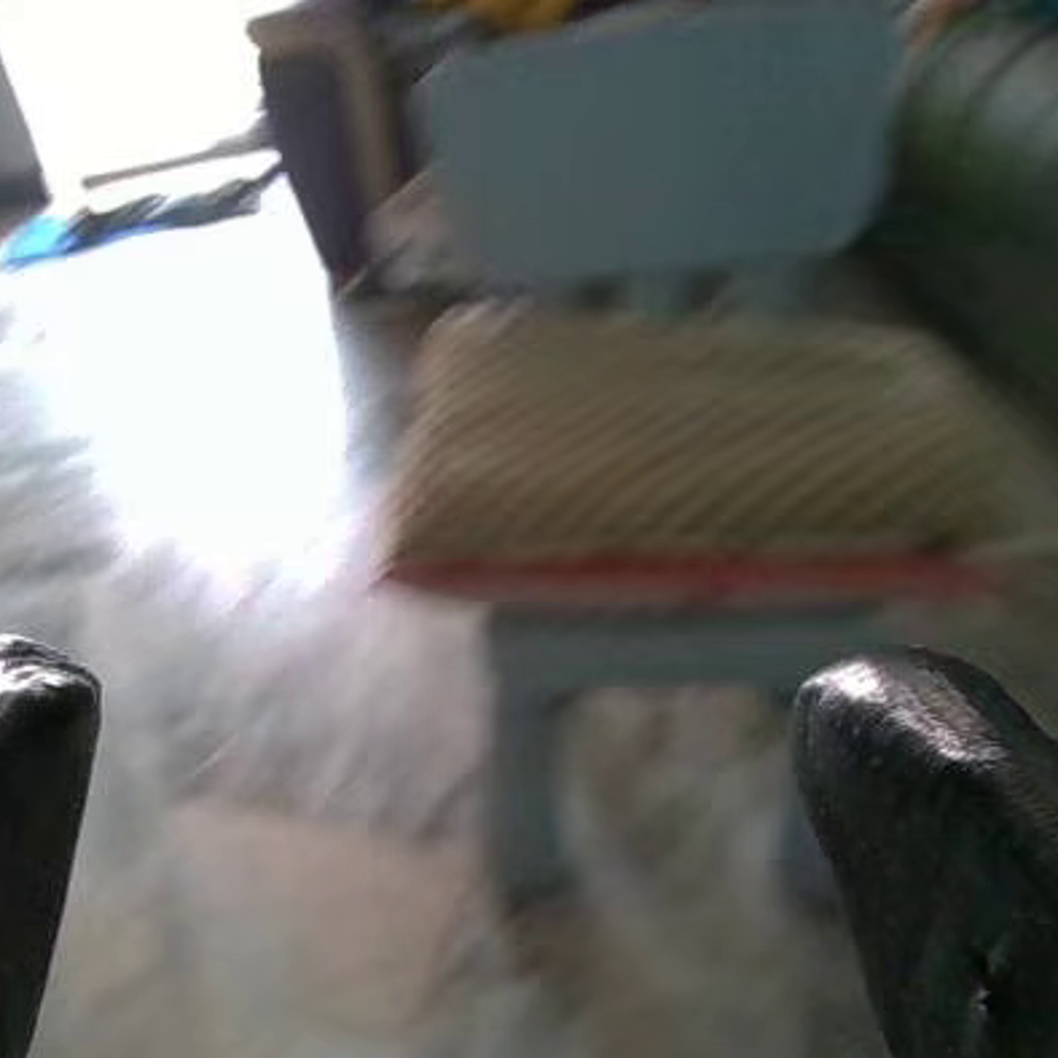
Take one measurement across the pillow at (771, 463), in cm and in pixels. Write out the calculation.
Actual span ≈ 42.6 cm
Edge pixels: (404, 447), (995, 474)
Apparent span = √((995 − 404)² + (474 − 447)²) = 592 px
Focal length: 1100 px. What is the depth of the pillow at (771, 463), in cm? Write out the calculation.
Depth = focal length × actual span ÷ apparent span = 1100 × 42.6 ÷ 592 = 79.2 cm
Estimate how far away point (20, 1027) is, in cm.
8.6
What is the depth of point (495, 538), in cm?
81.1
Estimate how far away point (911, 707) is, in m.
0.09
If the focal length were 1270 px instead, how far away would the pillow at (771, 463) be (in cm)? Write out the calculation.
Depth = focal length × actual span ÷ apparent span = 1270 × 42.6 ÷ 592 = 91.4 cm
